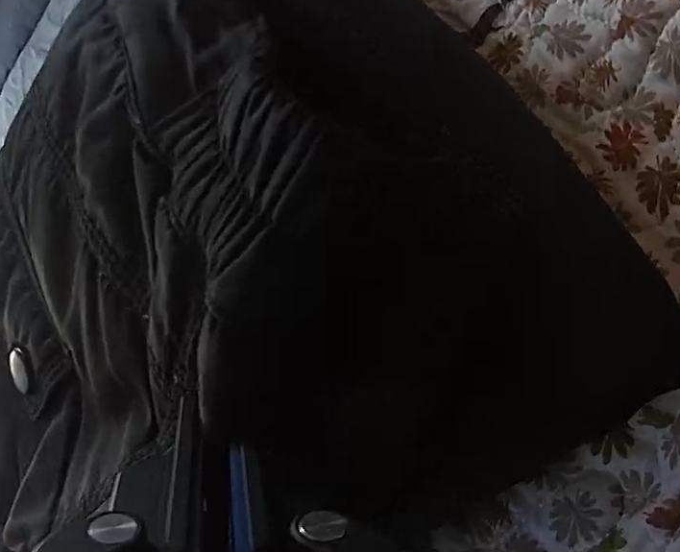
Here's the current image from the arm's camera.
1. please estimate depth for the spot at column 114, row 344
(in meters)
approx. 0.168 metres
2. please estimate depth for the spot at column 322, row 269
(in meters)
approx. 0.110 metres
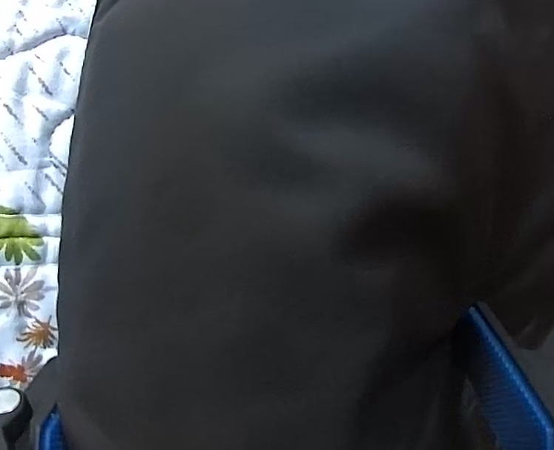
3. please estimate depth for the spot at column 186, row 377
(in meters)
approx. 0.076 metres
4. please estimate depth for the spot at column 344, row 6
(in meters)
approx. 0.074 metres
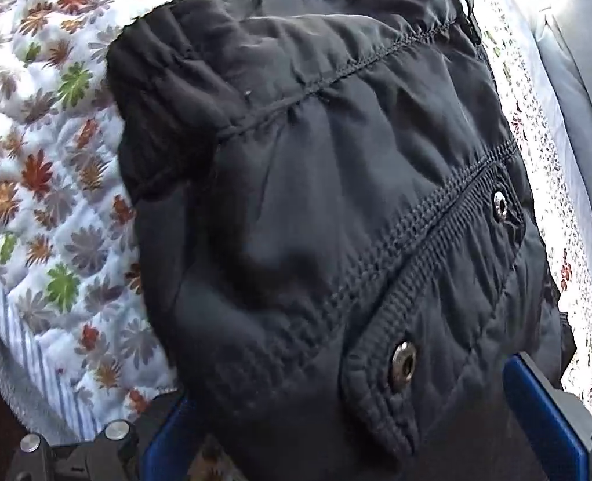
5. please estimate depth for the spot at column 140, row 408
(in meters)
approx. 0.096 metres
6. please estimate depth for the spot at column 570, row 215
(in meters)
approx. 0.586 metres
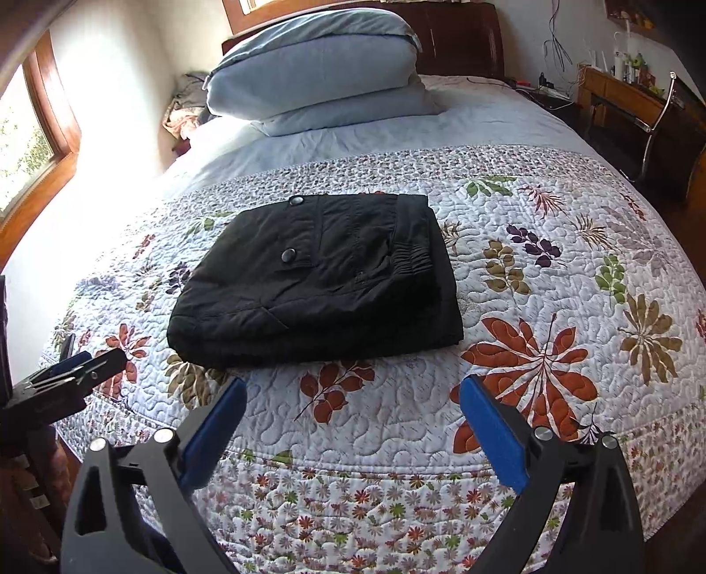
7. please estimate depth for the spot at column 373, row 74
(in meters)
approx. 0.635 metres
8. please estimate depth for the spot at column 211, row 104
(in meters)
approx. 0.673 metres
